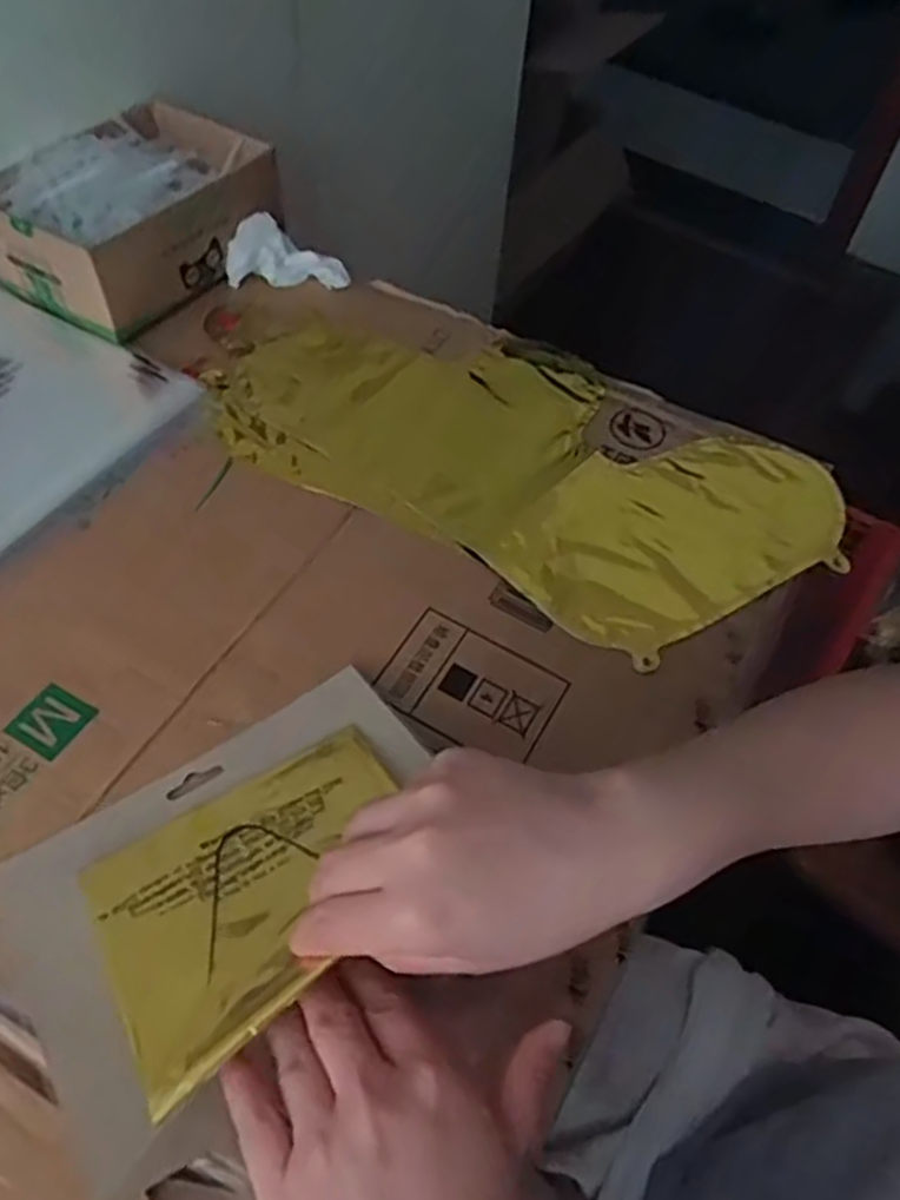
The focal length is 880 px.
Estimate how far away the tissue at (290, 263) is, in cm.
65.4
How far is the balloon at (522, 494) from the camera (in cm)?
57.7
